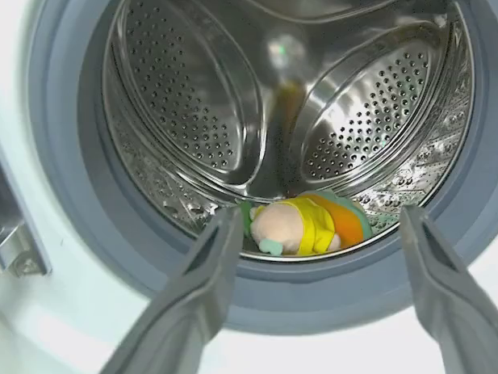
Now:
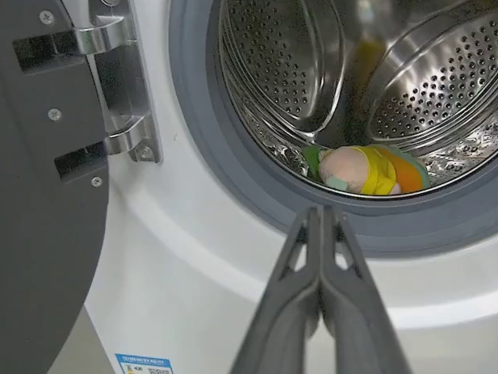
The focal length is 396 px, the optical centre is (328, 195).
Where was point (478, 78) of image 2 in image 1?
[402, 109]
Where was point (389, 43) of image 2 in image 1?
[308, 85]
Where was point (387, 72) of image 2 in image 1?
[311, 114]
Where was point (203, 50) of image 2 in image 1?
[77, 143]
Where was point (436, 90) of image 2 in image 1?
[363, 125]
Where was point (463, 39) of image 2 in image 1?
[381, 74]
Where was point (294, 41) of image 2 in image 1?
[209, 92]
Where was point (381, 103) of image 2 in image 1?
[310, 145]
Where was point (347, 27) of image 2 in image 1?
[262, 75]
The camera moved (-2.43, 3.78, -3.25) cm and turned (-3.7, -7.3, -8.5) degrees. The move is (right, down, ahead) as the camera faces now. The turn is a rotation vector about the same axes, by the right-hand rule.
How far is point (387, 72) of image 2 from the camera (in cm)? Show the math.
Match in image 1: (311, 114)
Lens distortion: small
Without the rotation = (311, 114) rotated by (3.7, 7.3, 8.5) degrees = (376, 89)
Disparity in y = 89 - 72 = 17 px
Pixels from centre = 89 - 195 = -106 px
Depth = (focal length * move down - pixels from centre * move ahead) / disparity = (396 * 3.78 - (-106) * (-3.25)) / 17 = (1496.88 - 344.5) / 17 = 1152.38 / 17 = 67.8 cm
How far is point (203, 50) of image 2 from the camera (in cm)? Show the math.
Match in image 1: (77, 143)
Lens distortion: small
Without the rotation = (77, 143) rotated by (3.7, 7.3, 8.5) degrees = (151, 90)
Disparity in x = 151 - 203 = -52 px
Pixels from centre = 151 - 328 = -177 px
Depth = (focal length * move right - pixels from centre * move ahead) / disparity = (396 * (-2.43) - (-177) * (-3.25)) / (-52) = (-962.28 - 575.25) / (-52) = -1537.53 / (-52) = 29.6 cm
